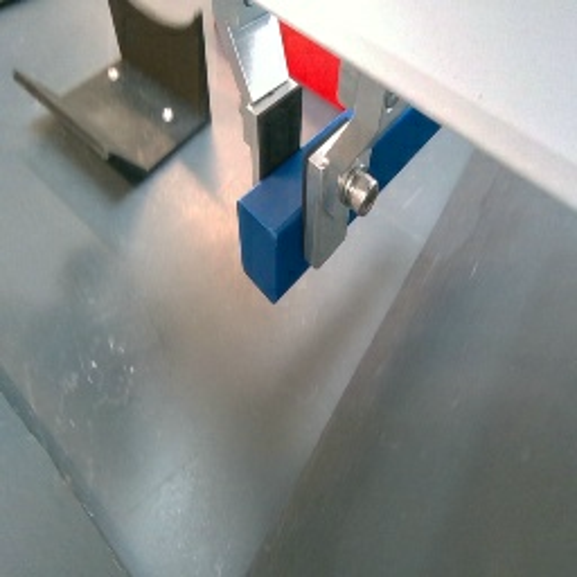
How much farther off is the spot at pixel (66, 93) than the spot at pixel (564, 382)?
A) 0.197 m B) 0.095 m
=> A) 0.197 m
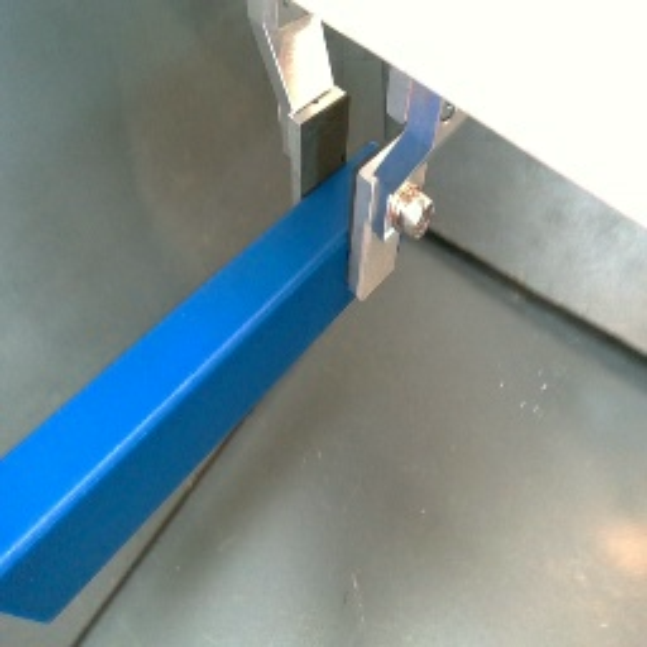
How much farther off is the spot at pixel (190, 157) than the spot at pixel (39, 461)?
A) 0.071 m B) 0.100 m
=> B) 0.100 m
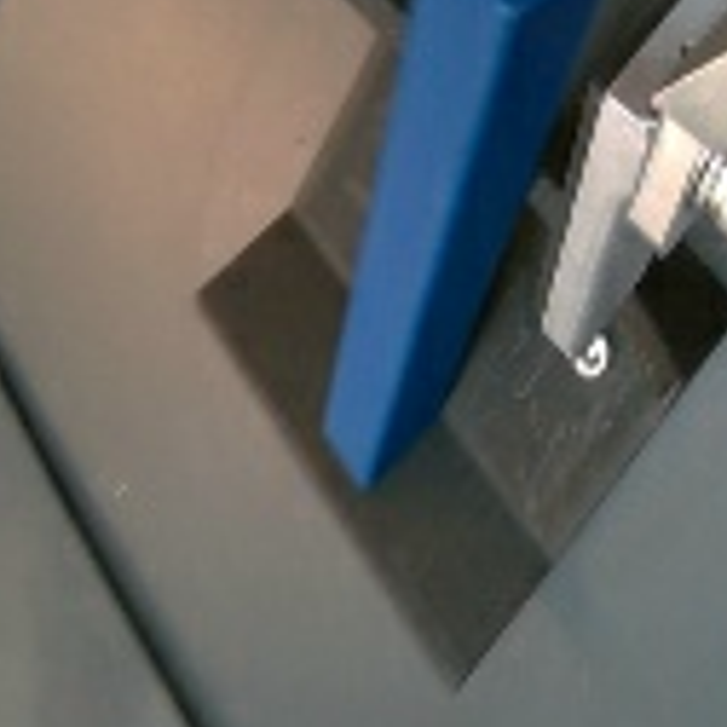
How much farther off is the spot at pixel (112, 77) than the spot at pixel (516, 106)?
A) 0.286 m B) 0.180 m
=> B) 0.180 m
